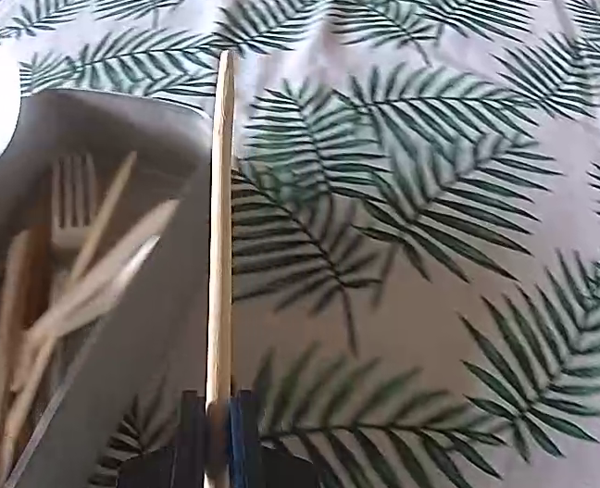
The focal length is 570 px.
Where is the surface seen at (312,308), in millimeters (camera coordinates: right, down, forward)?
(6, 28, 250)

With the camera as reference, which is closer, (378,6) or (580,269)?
(580,269)

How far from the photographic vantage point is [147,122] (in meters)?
0.268

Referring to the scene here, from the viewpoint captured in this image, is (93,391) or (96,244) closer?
(93,391)

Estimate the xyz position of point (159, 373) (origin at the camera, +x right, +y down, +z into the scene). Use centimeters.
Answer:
(-5.9, 5.5, 23.2)

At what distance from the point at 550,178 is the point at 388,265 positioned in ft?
0.368

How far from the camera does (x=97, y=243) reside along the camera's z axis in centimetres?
26.1

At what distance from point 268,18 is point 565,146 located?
0.224m

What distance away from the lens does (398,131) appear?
1.029ft

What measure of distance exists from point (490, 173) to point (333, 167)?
85 mm

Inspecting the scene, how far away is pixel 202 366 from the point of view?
23.4cm

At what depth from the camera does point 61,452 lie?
176 millimetres

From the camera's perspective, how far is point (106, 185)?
28.0 cm

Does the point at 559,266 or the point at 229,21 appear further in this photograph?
the point at 229,21

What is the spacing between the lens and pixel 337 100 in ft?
1.089

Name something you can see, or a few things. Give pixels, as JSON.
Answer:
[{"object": "wooden chopstick", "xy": [219, 239]}]

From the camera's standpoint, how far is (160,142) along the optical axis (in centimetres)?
27.3

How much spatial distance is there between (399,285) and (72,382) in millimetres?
147
